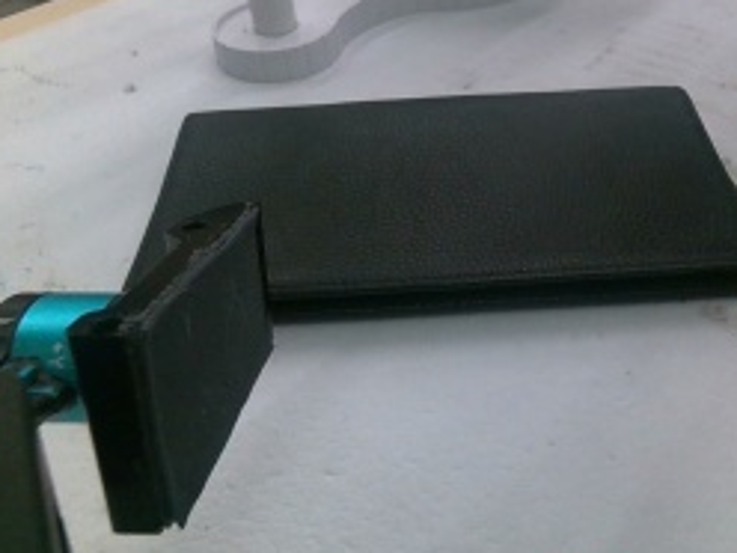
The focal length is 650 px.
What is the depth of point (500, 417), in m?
0.170
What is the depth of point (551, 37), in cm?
32.2
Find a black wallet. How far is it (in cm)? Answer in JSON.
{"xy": [524, 197], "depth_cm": 20.8}
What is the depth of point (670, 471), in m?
0.159
